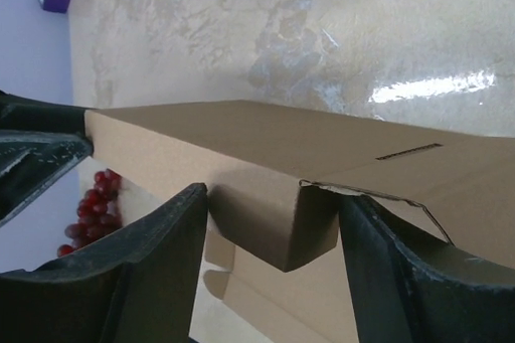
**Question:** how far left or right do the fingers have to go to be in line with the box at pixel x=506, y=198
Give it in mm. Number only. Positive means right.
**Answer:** 81

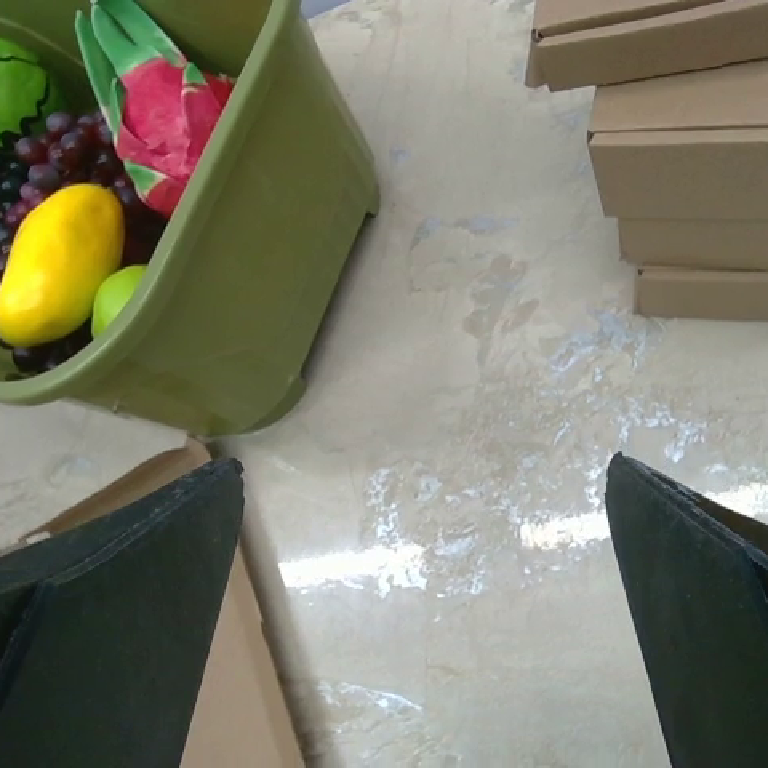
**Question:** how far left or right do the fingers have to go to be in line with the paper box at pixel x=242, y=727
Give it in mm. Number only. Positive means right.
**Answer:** -107

